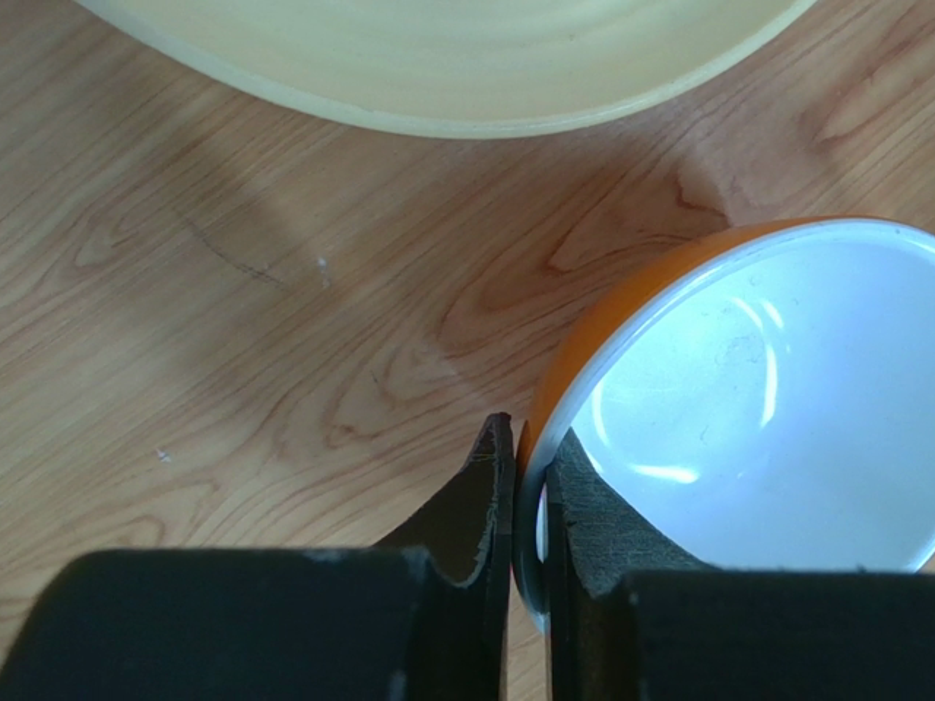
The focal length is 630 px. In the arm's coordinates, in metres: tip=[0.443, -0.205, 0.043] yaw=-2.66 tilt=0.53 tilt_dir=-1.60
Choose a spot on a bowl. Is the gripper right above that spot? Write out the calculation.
Bowl: at (776, 386)
Where the gripper would land: (501, 375)
Error right in the image: about 0.073 m
Error up in the image: about -0.001 m
Image right, in the arm's axes = (cos(yaw), sin(yaw)) = (cos(-2.66), sin(-2.66)) = (-0.886, -0.463)
Image up, in the arm's axes = (-sin(yaw), cos(yaw)) = (0.463, -0.886)
Move = error right * image right + error up * image up = 0.073 * (-0.886, -0.463) + (-0.001) * (0.463, -0.886) = (-0.065, -0.033) m
Target = tip + move = (0.443, -0.205) + (-0.065, -0.033) = (0.378, -0.238) m
Distance to move = sqrt((-0.065)^2 + (-0.033)^2) = 0.073 m
Lined up (within 0.02 m)? 0.073 >= 0.02, so no
